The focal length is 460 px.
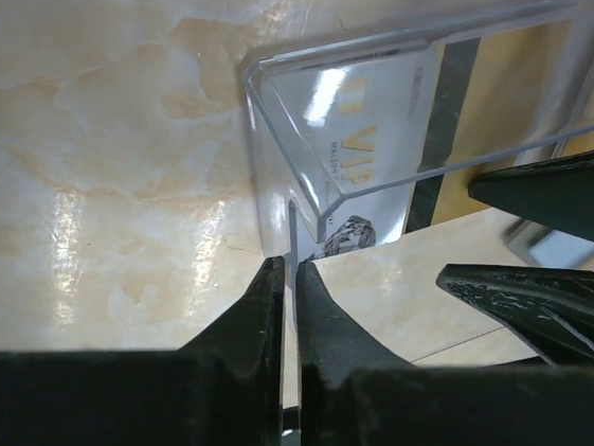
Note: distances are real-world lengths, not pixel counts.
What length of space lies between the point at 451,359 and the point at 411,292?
0.142 meters

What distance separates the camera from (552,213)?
181mm

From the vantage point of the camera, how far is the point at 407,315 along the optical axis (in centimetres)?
28.7

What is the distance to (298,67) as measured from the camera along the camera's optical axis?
136 millimetres

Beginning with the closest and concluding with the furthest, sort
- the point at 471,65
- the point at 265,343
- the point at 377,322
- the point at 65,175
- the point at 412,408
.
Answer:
the point at 412,408, the point at 265,343, the point at 65,175, the point at 471,65, the point at 377,322

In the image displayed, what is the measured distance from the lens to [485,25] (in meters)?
0.151

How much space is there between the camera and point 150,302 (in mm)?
191

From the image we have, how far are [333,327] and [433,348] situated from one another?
0.280 m

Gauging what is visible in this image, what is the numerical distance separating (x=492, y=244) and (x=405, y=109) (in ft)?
0.450

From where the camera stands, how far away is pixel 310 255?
193 mm

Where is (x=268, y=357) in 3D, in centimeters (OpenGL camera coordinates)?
(-0.5, -2.3, -8.0)

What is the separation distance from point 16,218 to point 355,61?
0.379 ft

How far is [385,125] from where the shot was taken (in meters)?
0.159

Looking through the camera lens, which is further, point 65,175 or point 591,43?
point 591,43

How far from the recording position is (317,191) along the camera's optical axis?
0.554 feet

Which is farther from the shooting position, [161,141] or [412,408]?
[161,141]

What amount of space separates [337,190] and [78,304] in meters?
0.109

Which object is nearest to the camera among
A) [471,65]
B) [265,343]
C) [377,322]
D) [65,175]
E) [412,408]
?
[412,408]

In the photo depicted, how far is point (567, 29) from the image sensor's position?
0.165 meters

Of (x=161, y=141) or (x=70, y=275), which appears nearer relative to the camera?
(x=161, y=141)

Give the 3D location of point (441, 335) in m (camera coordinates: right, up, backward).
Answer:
(0.103, -0.080, -0.330)

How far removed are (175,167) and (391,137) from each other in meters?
0.076

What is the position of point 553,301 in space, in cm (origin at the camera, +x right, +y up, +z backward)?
(8.0, -2.4, -14.3)
